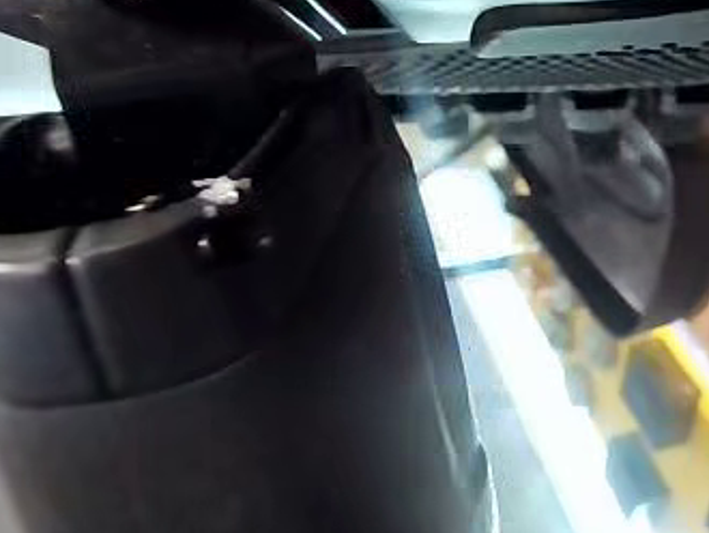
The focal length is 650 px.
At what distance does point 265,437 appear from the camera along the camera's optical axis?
0.056 meters

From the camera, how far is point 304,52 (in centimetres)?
6.7

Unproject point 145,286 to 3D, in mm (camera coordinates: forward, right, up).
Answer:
(50, -14, -1)

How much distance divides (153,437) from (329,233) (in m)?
0.021

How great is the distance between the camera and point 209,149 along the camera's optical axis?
0.227 ft

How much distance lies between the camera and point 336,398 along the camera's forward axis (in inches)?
2.34

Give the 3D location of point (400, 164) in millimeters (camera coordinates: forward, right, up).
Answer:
(73, 5, 11)

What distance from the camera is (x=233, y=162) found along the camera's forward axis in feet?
0.228

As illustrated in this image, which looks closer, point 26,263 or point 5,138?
point 26,263

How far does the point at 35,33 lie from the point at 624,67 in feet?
0.233

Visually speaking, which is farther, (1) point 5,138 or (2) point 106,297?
(1) point 5,138

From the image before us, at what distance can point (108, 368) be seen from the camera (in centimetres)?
5.2

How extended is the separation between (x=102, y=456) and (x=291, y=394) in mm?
14

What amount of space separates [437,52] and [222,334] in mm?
47

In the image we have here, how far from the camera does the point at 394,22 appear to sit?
0.071m

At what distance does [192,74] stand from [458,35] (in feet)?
0.097

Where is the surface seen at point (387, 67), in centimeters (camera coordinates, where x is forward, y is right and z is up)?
(8.9, 0.4, 2.8)

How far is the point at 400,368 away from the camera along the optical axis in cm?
6.6

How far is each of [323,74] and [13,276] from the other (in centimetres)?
3.6

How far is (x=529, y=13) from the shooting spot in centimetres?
6.3
